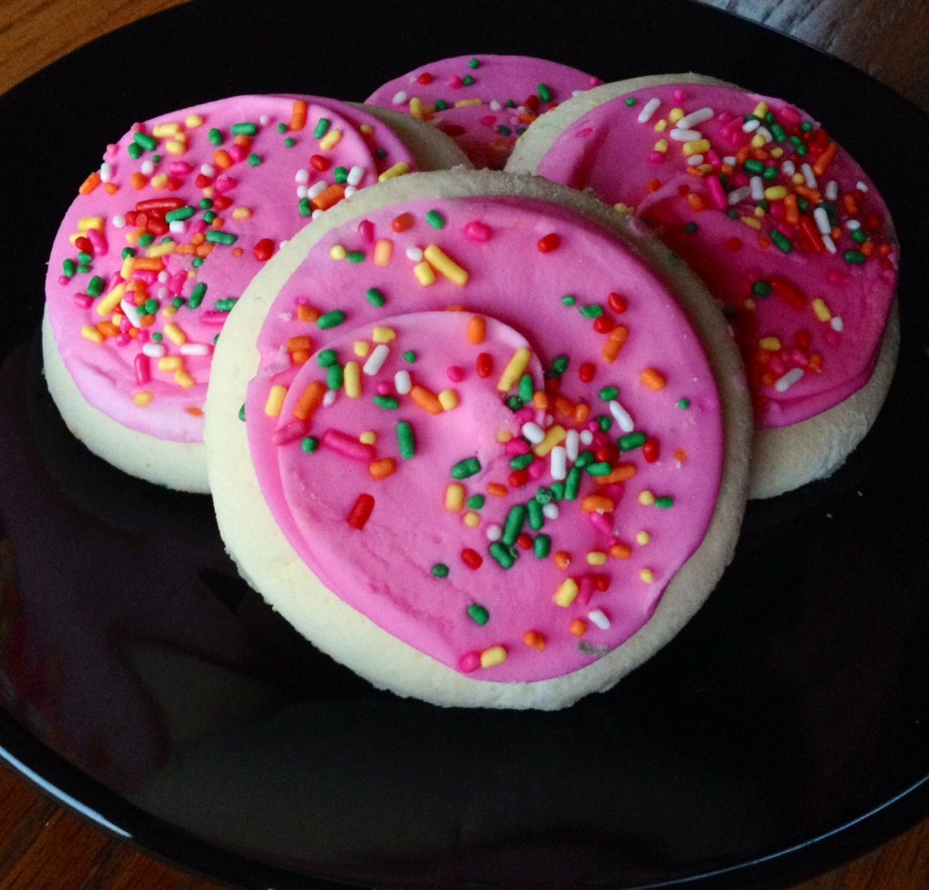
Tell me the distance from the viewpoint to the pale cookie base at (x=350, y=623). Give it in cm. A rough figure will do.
19

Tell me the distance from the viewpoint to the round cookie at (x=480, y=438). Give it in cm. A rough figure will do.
19

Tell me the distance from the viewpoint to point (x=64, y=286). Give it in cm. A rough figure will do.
21

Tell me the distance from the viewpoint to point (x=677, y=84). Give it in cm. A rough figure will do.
23

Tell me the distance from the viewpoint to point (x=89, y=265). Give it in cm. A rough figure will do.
21

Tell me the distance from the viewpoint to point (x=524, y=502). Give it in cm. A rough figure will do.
19

